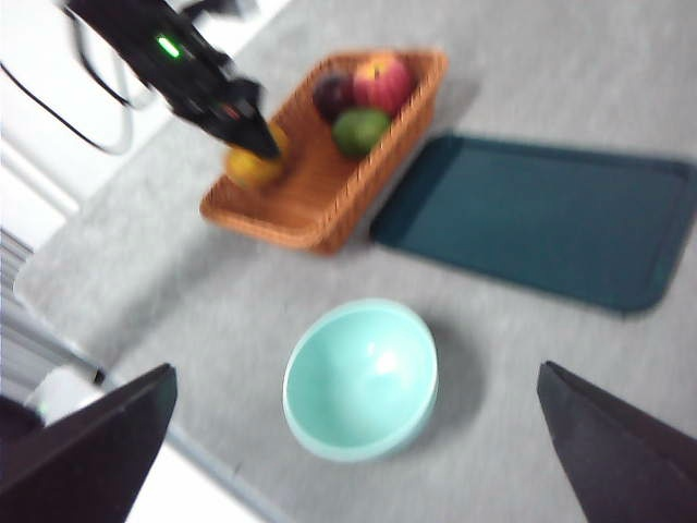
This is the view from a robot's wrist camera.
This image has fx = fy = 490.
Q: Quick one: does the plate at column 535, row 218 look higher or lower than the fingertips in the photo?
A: The plate at column 535, row 218 is higher in the photo.
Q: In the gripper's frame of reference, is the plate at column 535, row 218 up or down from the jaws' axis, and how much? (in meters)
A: The gripper should go 0.053 m down.
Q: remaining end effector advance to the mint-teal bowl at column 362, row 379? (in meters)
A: Close to 0.237 m.
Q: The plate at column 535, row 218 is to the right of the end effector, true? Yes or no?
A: Yes.
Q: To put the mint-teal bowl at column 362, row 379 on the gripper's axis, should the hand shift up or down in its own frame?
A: Move down.
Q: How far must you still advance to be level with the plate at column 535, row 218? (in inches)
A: The plate at column 535, row 218: 12.7 in.
